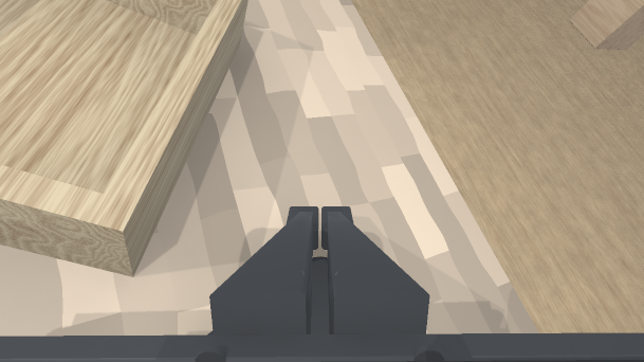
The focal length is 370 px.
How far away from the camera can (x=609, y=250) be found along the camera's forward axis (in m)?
1.398

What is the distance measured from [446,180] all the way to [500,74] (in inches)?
74.57

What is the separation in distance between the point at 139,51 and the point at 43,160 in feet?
0.196

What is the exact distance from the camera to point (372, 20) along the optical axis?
66.23 inches

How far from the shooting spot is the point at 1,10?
5.61 inches

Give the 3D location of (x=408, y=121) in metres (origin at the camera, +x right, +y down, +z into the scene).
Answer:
(0.045, -0.031, 0.193)

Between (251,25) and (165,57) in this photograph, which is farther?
(251,25)

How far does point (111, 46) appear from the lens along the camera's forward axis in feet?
0.495

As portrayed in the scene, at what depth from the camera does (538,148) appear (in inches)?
62.63

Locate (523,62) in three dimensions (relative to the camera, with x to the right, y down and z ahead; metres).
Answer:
(1.060, -0.620, 1.958)

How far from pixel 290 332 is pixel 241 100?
0.120 m

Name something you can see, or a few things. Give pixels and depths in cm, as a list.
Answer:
- tray [92,110]: 13.3 cm

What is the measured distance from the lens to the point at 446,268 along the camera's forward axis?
0.500ft

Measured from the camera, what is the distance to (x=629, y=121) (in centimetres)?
201.4

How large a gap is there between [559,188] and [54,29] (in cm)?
171.4

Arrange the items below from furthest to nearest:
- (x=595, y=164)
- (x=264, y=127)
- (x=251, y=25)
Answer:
(x=595, y=164) > (x=251, y=25) > (x=264, y=127)

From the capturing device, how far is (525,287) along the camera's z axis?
3.835 feet
